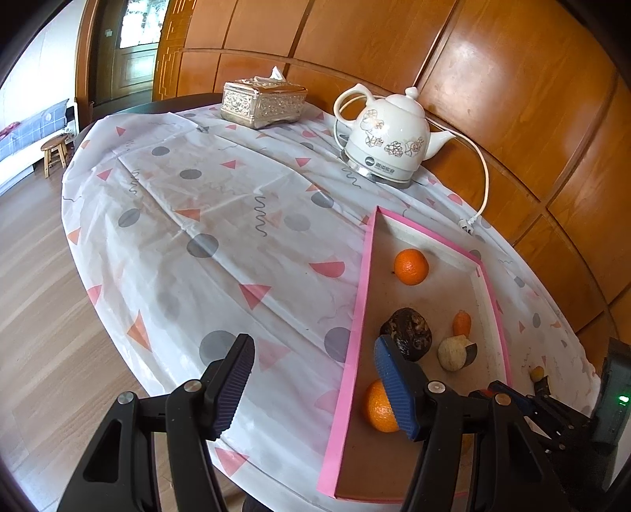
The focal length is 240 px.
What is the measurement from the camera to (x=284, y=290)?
0.20 meters

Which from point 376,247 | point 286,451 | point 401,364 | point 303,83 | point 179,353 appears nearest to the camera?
point 401,364

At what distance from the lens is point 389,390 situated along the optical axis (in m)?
0.09

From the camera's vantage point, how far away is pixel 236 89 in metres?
0.37

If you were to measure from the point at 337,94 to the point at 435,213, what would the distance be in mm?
422

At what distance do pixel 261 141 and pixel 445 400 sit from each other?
0.45 metres

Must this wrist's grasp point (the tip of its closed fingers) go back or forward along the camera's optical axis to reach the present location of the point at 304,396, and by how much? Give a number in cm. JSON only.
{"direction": "forward", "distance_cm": 2.3}

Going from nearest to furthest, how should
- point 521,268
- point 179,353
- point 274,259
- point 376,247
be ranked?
point 179,353 → point 274,259 → point 376,247 → point 521,268

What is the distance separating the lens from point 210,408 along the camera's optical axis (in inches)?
2.55

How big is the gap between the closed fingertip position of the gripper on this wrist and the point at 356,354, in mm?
42

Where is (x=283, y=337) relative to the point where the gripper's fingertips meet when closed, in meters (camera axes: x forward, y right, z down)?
(0.046, -0.022, 0.013)

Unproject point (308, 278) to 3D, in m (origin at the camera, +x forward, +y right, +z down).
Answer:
(0.222, -0.005, 0.003)

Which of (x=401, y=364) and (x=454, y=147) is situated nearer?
(x=401, y=364)

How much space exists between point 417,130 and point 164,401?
46.6cm

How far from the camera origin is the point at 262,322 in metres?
0.18

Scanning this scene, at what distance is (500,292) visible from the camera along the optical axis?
0.33 meters

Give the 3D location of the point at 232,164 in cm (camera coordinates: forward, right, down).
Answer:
(31.3, -11.9, -16.0)

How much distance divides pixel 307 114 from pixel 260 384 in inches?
25.00

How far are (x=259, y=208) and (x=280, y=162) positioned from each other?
0.14 m

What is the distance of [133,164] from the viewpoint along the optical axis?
0.26 meters

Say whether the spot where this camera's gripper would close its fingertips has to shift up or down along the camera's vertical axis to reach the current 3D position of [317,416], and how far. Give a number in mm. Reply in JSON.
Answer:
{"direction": "down", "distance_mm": 63}

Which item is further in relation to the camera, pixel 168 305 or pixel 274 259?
pixel 274 259

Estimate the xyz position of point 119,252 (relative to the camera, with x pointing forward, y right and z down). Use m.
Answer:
(0.177, -0.186, -0.021)

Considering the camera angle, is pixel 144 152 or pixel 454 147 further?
pixel 454 147

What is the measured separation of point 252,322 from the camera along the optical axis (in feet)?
0.58

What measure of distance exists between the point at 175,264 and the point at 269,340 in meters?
0.10

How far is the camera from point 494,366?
0.671 feet
